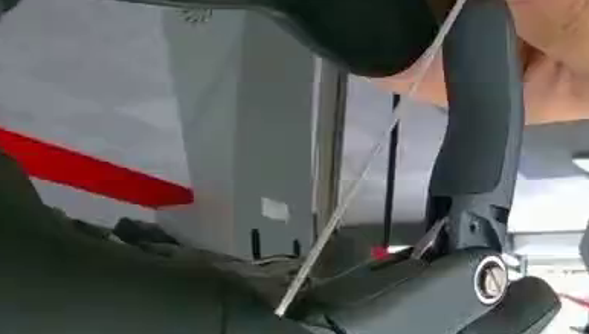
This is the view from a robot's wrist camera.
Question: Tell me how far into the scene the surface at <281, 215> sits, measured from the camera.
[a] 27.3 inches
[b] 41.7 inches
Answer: b

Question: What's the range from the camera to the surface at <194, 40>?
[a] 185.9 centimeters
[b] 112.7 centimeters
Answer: b

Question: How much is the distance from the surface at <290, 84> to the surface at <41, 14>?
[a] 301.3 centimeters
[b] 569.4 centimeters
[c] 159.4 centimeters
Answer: c

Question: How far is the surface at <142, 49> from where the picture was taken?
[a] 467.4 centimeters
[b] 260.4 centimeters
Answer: b

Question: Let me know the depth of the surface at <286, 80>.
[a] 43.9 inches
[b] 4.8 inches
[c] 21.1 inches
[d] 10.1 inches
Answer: a

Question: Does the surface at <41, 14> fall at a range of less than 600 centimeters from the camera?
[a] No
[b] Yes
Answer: b

